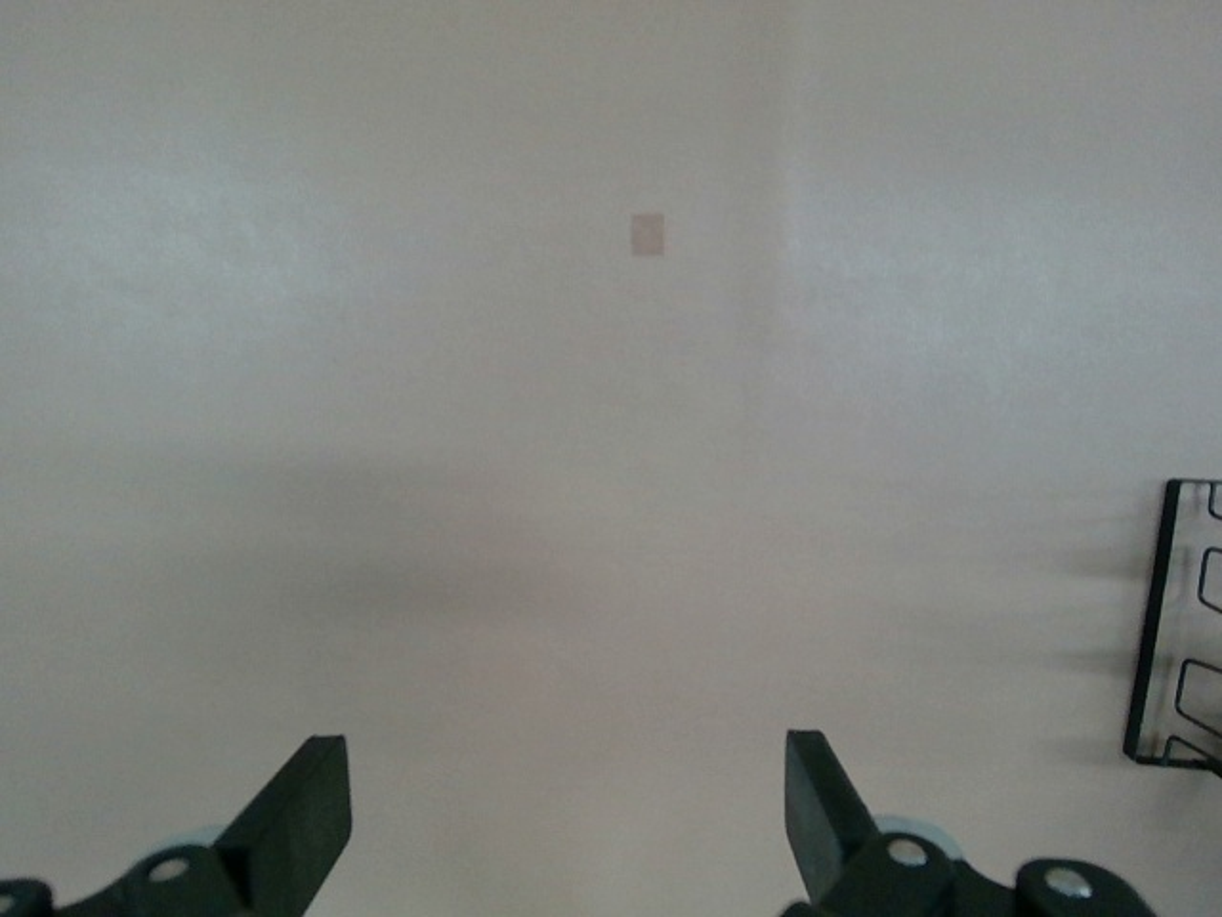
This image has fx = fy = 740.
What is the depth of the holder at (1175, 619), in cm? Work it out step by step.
Actual span ≈ 22.8 cm
Edges: (1172, 480), (1172, 767)
Span in the image = 767 − 480 = 287 px
Distance = focal length × actual span ÷ span in the image = 740 × 22.8 ÷ 287 = 58.8 cm
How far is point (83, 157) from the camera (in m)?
0.540
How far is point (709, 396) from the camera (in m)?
0.553
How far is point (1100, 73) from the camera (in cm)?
51.5
